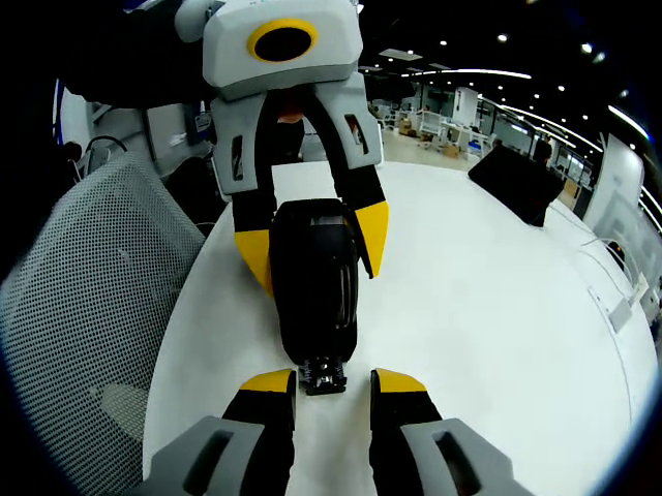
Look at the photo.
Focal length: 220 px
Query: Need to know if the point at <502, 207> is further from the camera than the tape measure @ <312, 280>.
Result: Yep
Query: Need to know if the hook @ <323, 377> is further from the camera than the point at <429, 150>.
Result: Nope
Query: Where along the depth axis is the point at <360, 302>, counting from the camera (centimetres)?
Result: Its depth is about 17.5 centimetres.
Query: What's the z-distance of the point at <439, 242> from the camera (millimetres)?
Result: It's 235 millimetres away.
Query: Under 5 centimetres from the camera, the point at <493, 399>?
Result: Nope
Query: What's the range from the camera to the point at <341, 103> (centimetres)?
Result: Depth: 10.0 centimetres.
